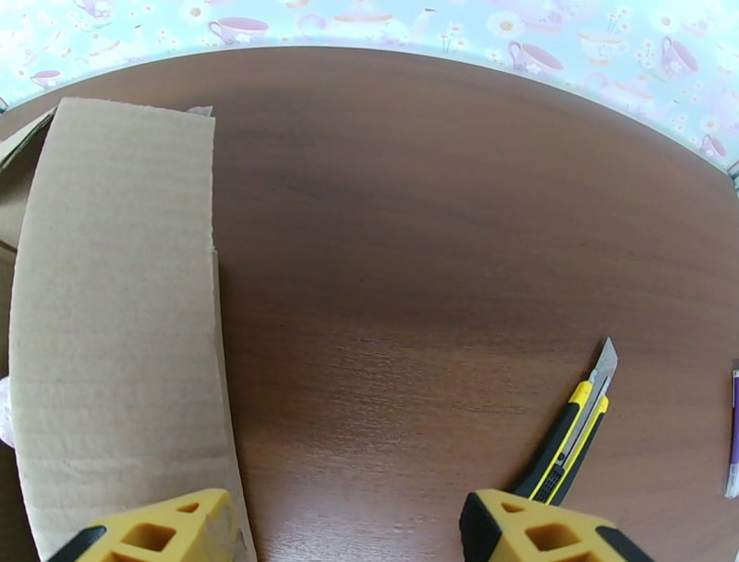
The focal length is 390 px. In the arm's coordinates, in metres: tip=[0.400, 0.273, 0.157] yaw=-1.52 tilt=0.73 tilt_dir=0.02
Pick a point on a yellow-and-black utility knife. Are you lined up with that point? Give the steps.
Yellow-and-black utility knife: pixel (574, 435)
Where the gripper would land, going straight down: (355, 449)
Offset right in the image ≈ 0.145 m
Offset up in the image ≈ -0.001 m
Image right, in the arm's axes = (cos(yaw), sin(yaw)) = (cos(-1.52), sin(-1.52)) = (0.051, -0.999)
Image up, in the arm's axes = (-sin(yaw), cos(yaw)) = (0.999, 0.051)
Move = offset right × image right + offset up × image up = 0.145 × (0.051, -0.999) + (-0.001) × (0.999, 0.051) = (0.006, -0.145) m
Target = tip + move = (0.400, 0.273) + (0.006, -0.145) = (0.406, 0.128) m
Distance to move = √(0.006² + (-0.145)²) = 0.145 m
Lined up (within 0.02 m)? 0.145 ≥ 0.02, so no
